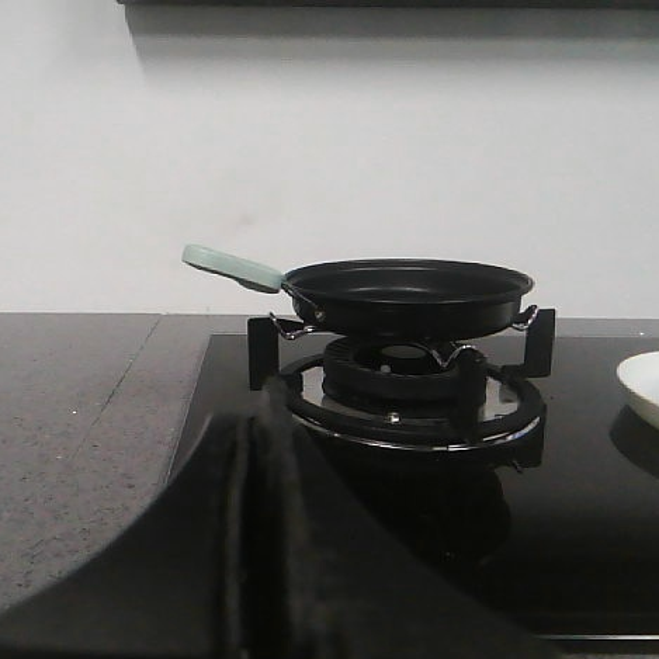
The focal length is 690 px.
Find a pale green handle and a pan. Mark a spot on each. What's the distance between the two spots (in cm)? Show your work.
Pale green handle: pixel (260, 277), depth ≈ 40.6 cm
Pan: pixel (457, 315), depth ≈ 39.0 cm
Difference in the image plane ≈ 11.3 cm
Depth difference = 40.6 - 39.0 = 1.6 cm
Straight-line distance = sqrt(difference in the image plane^2 + depth difference^2) = sqrt(11.3^2 + 1.6^2) = 11.4 cm
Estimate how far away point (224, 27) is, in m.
0.685
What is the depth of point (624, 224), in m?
0.729
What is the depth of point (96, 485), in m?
0.373
